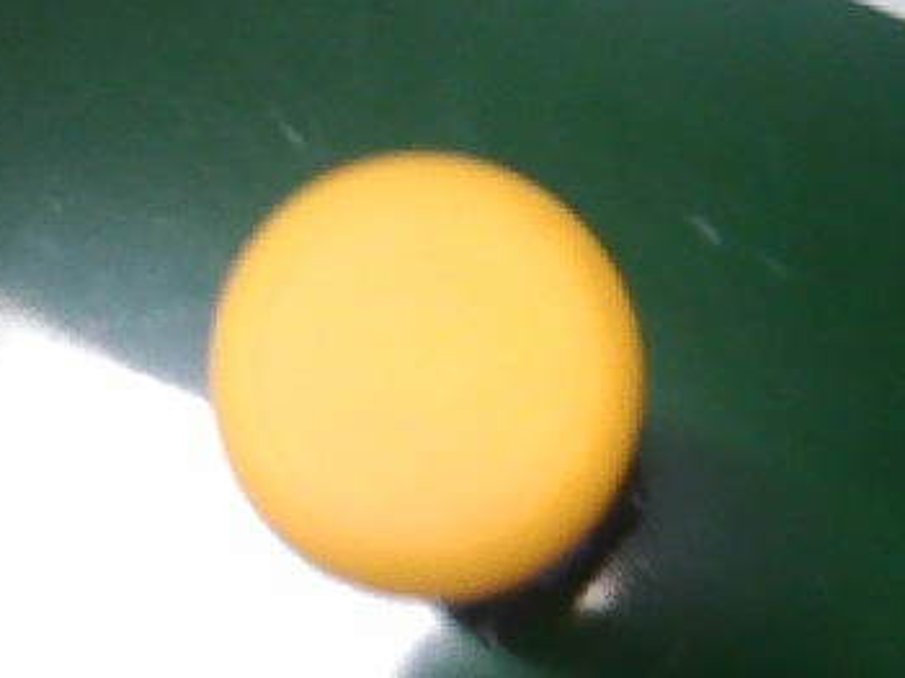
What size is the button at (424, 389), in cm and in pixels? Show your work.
Physical span ≈ 3.5 cm
Edge pixels: (391, 592), (464, 157)
Span in the image = sqrt((464 - 391)^2 + (592 - 157)^2) = 441 px
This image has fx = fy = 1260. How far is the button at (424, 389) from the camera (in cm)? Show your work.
Depth = focal length * physical span / span in the image = 1260 * 3.5 / 441 = 10.0 cm
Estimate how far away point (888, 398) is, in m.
0.183
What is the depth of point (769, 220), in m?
0.186
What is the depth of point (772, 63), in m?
0.188
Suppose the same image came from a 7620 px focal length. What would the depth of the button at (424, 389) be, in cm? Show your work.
Depth = focal length * physical span / span in the image = 7620 * 3.5 / 441 = 60.5 cm
